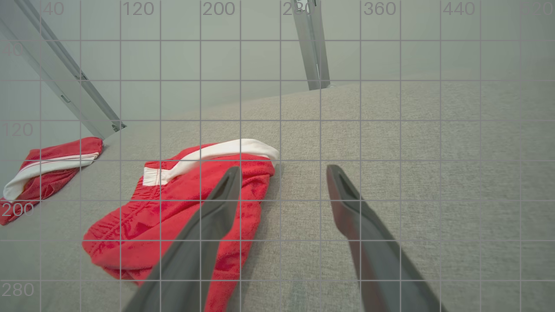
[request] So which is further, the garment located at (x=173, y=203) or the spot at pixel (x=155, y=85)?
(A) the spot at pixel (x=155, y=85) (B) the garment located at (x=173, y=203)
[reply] A
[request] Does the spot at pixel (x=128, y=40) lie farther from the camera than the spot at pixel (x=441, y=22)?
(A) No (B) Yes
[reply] B
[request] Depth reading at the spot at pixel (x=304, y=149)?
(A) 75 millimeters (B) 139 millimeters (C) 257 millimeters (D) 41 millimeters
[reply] C
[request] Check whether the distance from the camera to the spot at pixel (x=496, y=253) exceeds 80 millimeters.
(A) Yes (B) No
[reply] A
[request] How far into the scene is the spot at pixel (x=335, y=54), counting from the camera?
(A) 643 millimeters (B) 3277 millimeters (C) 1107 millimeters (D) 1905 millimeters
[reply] A
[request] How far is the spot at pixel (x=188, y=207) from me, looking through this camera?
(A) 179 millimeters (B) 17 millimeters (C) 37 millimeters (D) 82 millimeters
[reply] A
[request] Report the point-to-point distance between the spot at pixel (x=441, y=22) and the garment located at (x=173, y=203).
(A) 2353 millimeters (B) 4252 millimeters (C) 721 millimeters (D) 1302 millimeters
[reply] C
